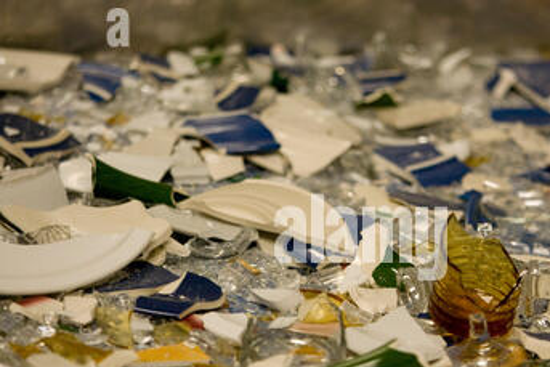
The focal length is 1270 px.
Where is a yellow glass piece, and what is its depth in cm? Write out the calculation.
Pixel: (475, 284)
Opposite edges: (452, 215), (493, 335)
Apparent span = sqrt((493 - 452)^2 + (335 - 215)^2) = 127 px
True span: about 7.5 cm
Distance = focal length * true span / apparent span = 1270 * 7.5 / 127 = 75.0 cm
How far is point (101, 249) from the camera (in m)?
0.750
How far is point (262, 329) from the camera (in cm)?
70.8
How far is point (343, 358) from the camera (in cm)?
69.8
